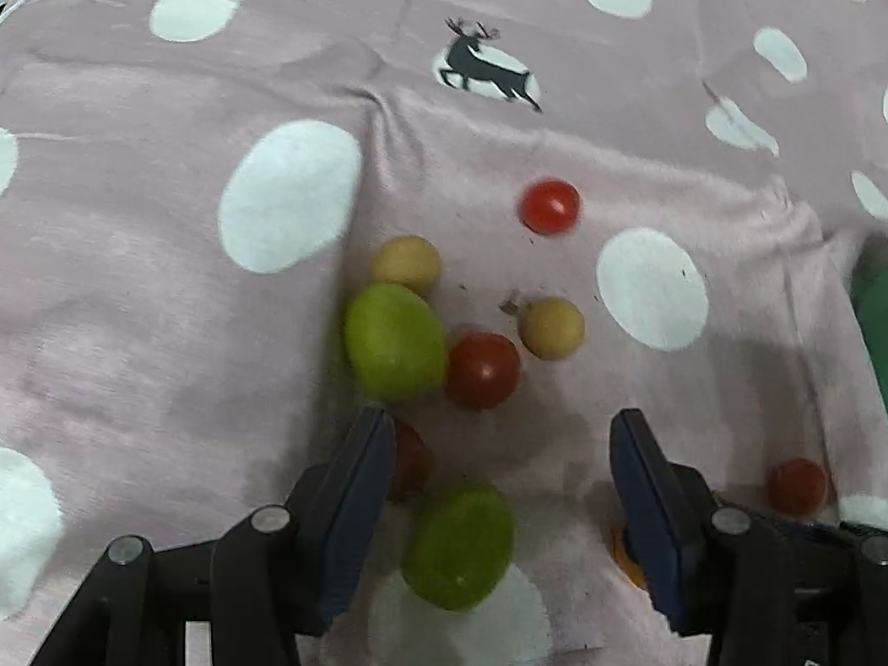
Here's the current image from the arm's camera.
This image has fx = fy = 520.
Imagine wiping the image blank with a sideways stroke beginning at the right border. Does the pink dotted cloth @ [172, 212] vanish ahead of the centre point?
no

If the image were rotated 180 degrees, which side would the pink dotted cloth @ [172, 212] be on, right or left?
right

